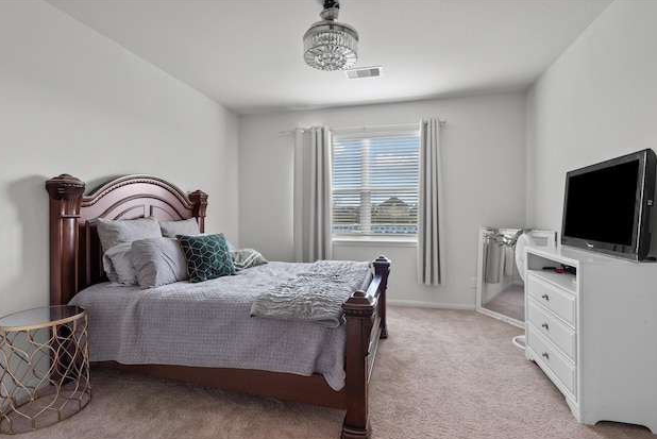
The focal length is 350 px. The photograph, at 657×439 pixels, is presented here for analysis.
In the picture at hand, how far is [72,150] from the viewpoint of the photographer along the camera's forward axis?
2.45 m

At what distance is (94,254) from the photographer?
99.4 inches

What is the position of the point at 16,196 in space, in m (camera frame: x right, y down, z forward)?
(-1.89, -0.14, 2.10)

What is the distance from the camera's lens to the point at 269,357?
1.84 m

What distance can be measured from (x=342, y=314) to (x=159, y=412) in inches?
47.5

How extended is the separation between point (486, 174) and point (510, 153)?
0.35 meters

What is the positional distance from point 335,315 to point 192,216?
8.21 feet

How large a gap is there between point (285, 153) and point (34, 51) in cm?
274

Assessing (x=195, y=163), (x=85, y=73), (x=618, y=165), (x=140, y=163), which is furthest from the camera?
(x=195, y=163)

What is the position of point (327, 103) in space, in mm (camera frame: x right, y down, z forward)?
(-5, -1425, 4263)

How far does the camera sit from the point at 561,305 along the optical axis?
2.06 m

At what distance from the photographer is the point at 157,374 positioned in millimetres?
2101

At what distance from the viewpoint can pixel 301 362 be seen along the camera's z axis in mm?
1773

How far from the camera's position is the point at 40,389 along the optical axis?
7.19ft

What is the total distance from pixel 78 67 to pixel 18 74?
0.44 meters

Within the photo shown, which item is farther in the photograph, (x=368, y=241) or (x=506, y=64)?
(x=368, y=241)

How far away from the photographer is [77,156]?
2.48 m

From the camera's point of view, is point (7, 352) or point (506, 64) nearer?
point (7, 352)

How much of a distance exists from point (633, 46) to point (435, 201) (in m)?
2.19

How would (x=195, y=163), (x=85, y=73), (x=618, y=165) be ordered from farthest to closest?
(x=195, y=163) → (x=85, y=73) → (x=618, y=165)

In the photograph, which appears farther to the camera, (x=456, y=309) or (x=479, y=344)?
(x=456, y=309)

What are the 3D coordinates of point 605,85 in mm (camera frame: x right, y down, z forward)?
(1887, -912, 2353)

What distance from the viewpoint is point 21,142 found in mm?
2123
